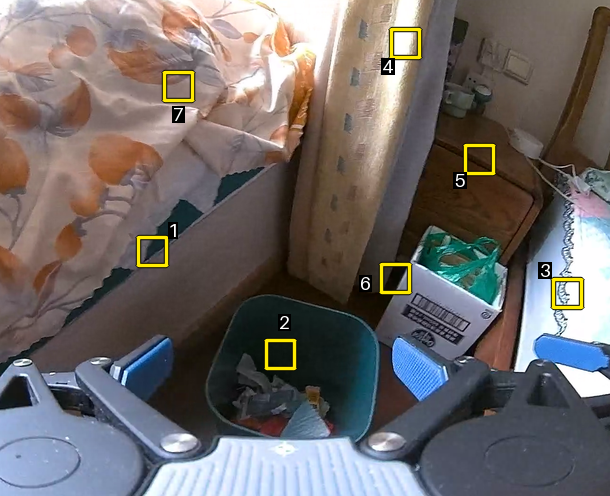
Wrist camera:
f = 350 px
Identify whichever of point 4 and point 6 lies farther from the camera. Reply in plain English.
Point 6 sits farther back.
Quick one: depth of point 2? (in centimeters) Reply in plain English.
Estimated at 63.0 centimetres.
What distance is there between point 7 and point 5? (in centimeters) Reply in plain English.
About 57.9 centimetres, straight-line.
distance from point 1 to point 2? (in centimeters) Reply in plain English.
Just about 31.2 centimetres.
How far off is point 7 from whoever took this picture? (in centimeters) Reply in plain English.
The camera is 36.0 centimetres from point 7.
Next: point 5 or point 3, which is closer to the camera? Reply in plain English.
Should be point 3.
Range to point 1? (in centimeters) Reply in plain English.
The depth is 44.7 centimetres.
